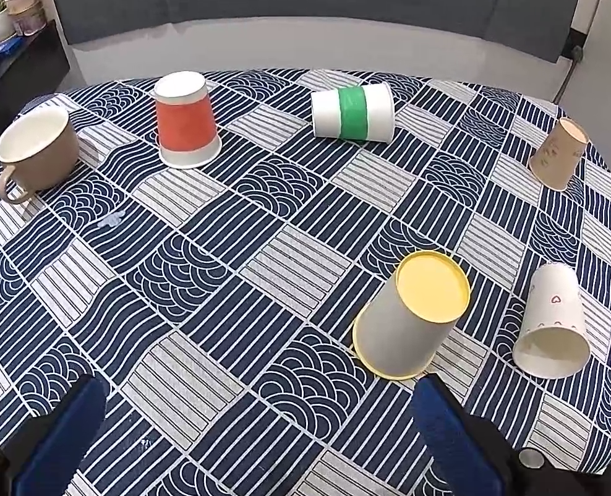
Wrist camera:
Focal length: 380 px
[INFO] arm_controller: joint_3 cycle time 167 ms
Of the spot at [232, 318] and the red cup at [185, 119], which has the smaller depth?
The spot at [232, 318]
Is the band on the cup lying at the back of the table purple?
No, it's green.
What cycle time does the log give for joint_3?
The log gives a cycle time of 167 ms for joint_3.
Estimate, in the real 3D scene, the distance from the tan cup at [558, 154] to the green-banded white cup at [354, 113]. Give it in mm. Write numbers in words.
Two hundred eighty-five millimetres
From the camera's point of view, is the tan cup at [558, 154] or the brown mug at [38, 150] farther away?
The tan cup
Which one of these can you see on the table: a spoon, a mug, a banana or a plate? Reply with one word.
Mug
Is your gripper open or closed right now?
My gripper is open, with its two fingers spread well apart.
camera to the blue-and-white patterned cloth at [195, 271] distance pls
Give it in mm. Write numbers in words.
Three hundred thirty-one millimetres
